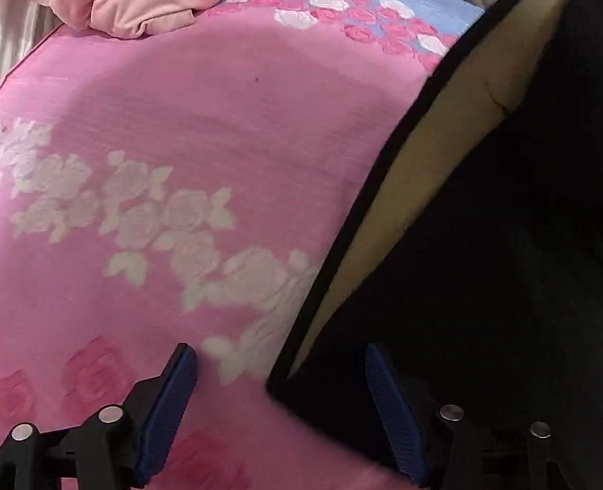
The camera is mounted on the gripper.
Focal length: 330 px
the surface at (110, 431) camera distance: 6 centimeters.
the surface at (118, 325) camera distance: 11 centimeters.
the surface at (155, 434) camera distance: 7 centimeters.
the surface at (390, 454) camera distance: 10 centimeters.
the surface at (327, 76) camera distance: 19 centimeters.
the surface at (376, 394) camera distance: 10 centimeters.
